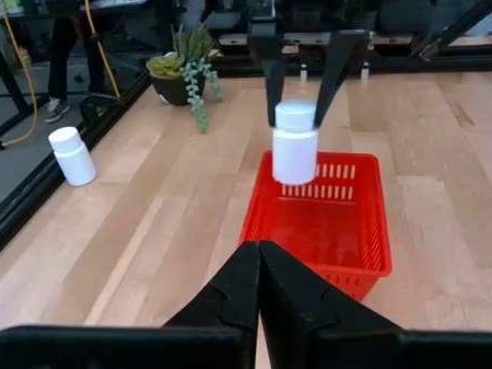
Packing a shelf left to right in the order shown in the photo, does the bottle near x=68, y=145 go in before or after the round cap near x=294, y=110?
Answer: Before
To centre the basket near x=320, y=218 by extending the frame, which side should I extend, right or left?
Answer: Right
After releasing the round cap near x=294, y=110, which way in the camera image should the wrist move to get to the bottle near x=68, y=145, left or right?
Answer: Left
Hooking the basket near x=320, y=218 and towing it leftward across the picture would take it which way, toward the centre or away from the centre?
Answer: Toward the centre
